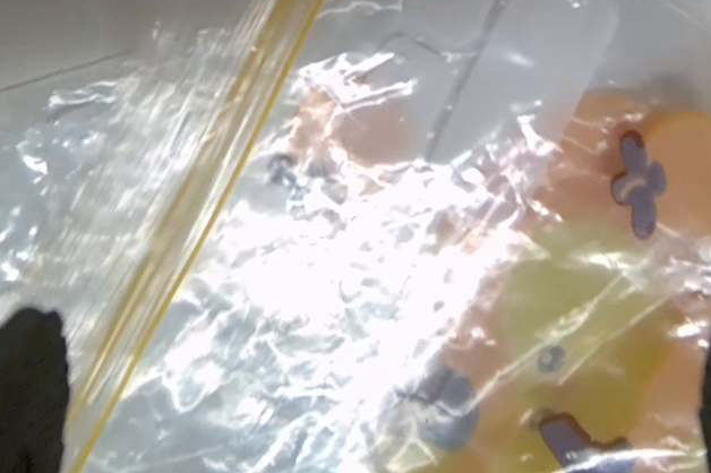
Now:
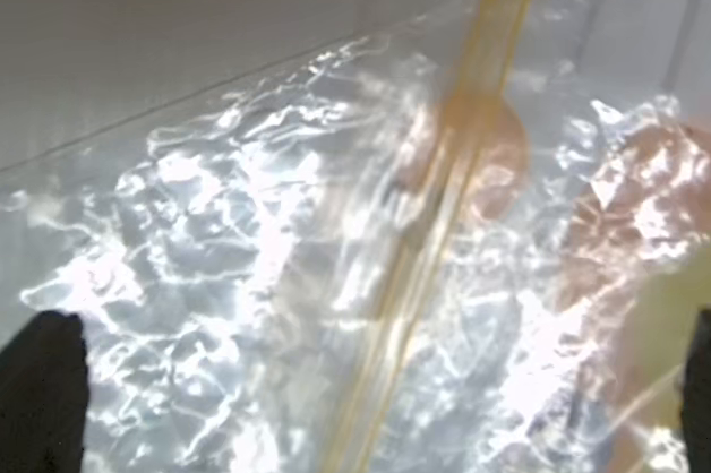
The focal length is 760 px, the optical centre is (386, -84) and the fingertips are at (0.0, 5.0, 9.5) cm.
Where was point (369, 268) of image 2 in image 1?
[256, 219]
